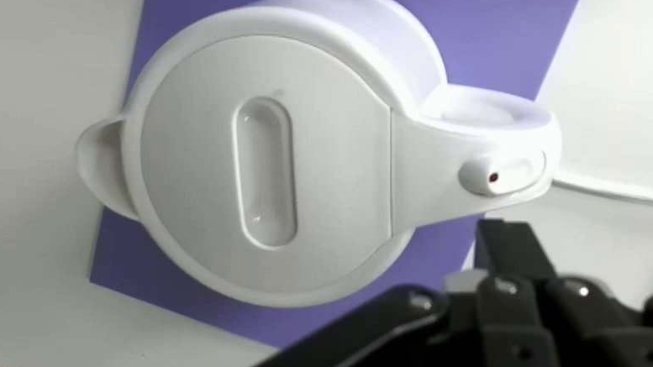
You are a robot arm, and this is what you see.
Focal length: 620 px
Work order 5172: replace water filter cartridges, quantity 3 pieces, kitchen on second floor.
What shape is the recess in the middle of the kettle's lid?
A long slot with rounded ends
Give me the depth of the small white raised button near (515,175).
9.4 in.
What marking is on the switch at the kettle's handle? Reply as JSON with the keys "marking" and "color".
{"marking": "small dot", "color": "dark red"}
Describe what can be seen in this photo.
A white electric kettle is seen from above, standing on a purple sheet on a pale surface. Its spout points left and its handle points right, with a white cord running off to the right. Part of a black gripper shows at the lower right.
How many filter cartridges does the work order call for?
3 pieces
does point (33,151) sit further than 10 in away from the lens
Yes.
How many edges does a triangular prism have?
Nine edges
